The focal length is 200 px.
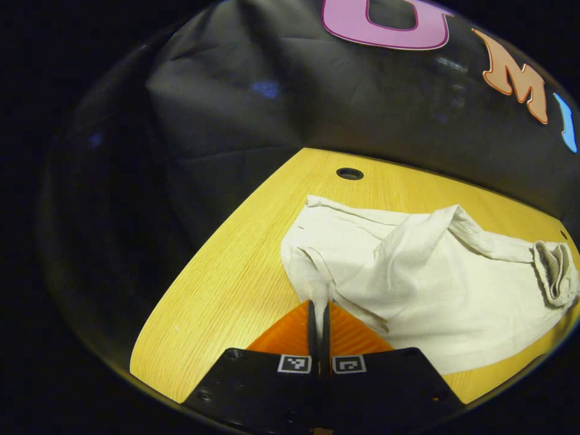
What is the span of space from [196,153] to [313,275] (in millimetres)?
482

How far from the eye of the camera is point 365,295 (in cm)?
13.3

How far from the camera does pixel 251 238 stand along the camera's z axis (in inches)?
8.32

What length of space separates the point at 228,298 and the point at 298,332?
8.5cm

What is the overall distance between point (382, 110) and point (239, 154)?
0.36 m

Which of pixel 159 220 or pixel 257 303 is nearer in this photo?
pixel 257 303

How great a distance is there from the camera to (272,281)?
0.544 feet

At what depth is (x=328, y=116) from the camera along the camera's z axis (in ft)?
1.22

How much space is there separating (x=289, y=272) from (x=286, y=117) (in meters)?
0.39

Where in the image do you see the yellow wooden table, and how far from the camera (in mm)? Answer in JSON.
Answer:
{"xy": [226, 290], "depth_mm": 157}

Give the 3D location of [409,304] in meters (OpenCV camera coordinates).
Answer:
(0.091, 0.079, 0.116)

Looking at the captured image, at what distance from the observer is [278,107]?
1.222ft

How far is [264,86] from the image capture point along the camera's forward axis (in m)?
0.33

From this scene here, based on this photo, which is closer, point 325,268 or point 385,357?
point 385,357

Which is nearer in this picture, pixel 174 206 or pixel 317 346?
pixel 317 346

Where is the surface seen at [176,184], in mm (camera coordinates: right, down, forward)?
(-360, -116, 526)

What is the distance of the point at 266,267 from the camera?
0.18 m

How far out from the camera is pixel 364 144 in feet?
1.31
